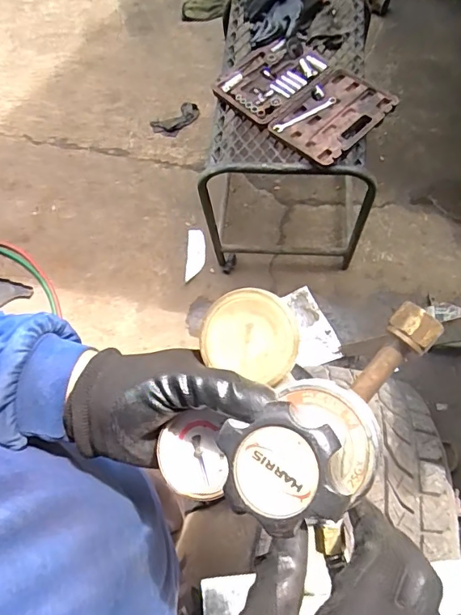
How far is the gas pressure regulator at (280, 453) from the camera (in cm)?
26.7
